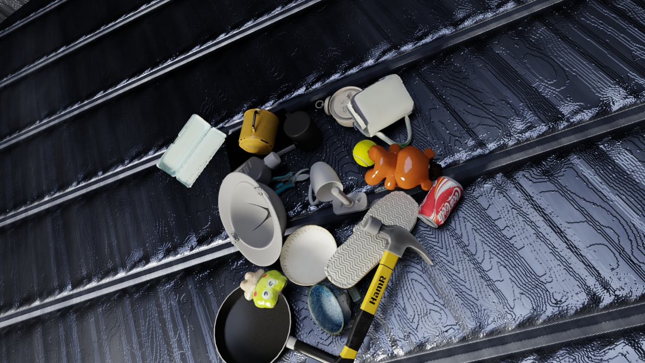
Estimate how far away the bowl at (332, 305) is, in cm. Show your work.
Opposite edges: (329, 282), (329, 334)
Real size ~ 11.4 cm
Size in the image = 334 - 282 = 52 px
Focal length ~ 460 px
Distance = focal length * real size / size in the image = 460 * 11.4 / 52 = 100.8 cm
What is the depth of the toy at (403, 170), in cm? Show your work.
Opposite edges: (365, 174), (434, 174)
Real size ~ 16.1 cm
Size in the image = 434 - 365 = 69 px
Distance = focal length * real size / size in the image = 460 * 16.1 / 69 = 107.3 cm
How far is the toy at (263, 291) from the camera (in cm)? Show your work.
Opposite edges: (240, 285), (286, 285)
Real size ~ 10.8 cm
Size in the image = 286 - 240 = 46 px
Distance = focal length * real size / size in the image = 460 * 10.8 / 46 = 108.0 cm
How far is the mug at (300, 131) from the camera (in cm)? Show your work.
Opposite edges: (288, 113), (315, 149)
Real size ~ 12.2 cm
Size in the image = sqrt((315 - 288)**2 + (149 - 113)**2) = 45 px
Distance = focal length * real size / size in the image = 460 * 12.2 / 45 = 124.7 cm
